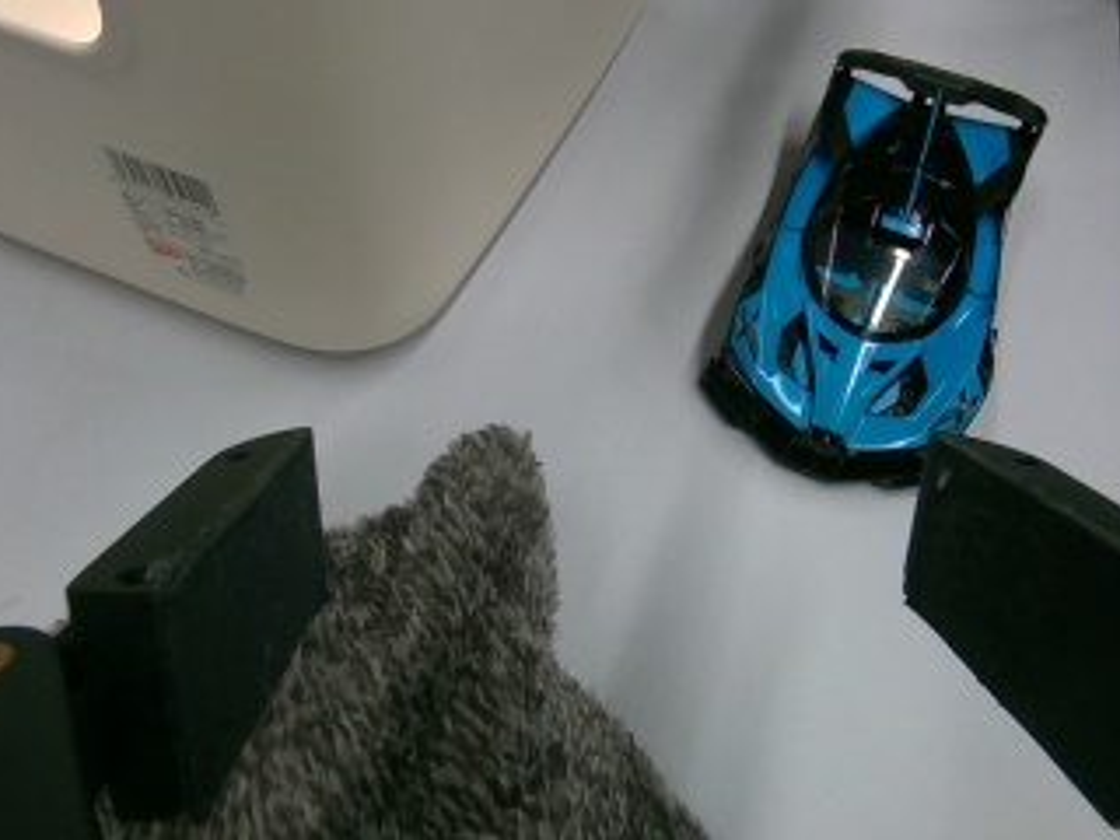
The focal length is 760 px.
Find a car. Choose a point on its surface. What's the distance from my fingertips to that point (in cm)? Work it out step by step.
Where the fingertips would meet: pixel (614, 470), depth ≈ 11.4 cm
Car: pixel (845, 376), depth ≈ 19.1 cm
Forward = object depth - fingertip depth = 19.1 - 11.4 = 7.7 cm
Right of the fingertips ≈ 6.5 cm
Down from the fingertips ≈ -1.9 cm
Total distance = √(forward² + right² + down²) = √(7.7² + 6.5² + (-1.9)²) = 10.3 cm
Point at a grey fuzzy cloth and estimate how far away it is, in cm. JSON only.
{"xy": [432, 736], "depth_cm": 11.5}
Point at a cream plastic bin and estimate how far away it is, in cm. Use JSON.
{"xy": [274, 155], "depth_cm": 14.1}
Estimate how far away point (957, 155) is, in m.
0.228
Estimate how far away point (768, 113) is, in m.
0.284
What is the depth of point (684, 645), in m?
0.172
